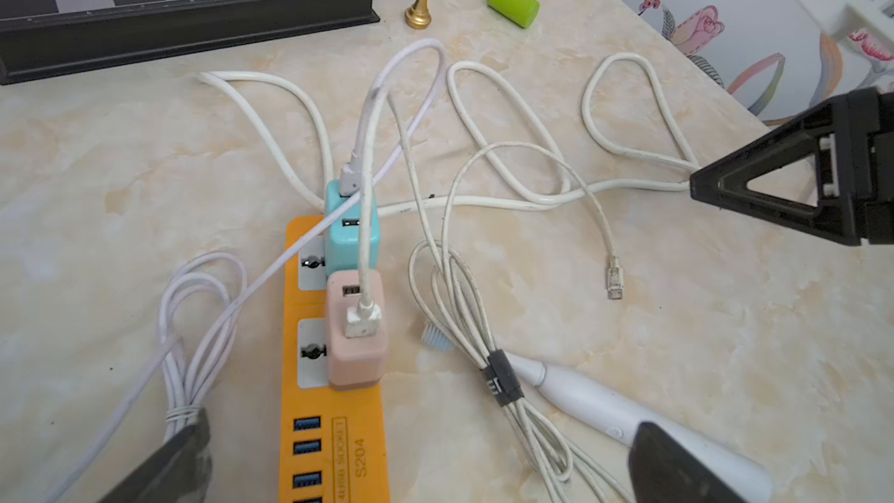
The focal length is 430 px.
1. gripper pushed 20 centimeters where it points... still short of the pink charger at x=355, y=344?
Nope
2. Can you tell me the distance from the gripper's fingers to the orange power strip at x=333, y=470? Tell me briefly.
Something like 12.2 centimeters.
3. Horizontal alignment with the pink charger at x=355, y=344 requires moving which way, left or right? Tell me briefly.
It's left for the pink charger at x=355, y=344.
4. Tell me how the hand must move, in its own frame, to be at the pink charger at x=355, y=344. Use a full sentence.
Go 2.9 centimeters to the left, 4.6 centimeters down and 7.8 centimeters forward.
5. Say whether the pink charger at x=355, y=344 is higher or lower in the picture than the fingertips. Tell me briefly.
The pink charger at x=355, y=344 is higher in the picture.
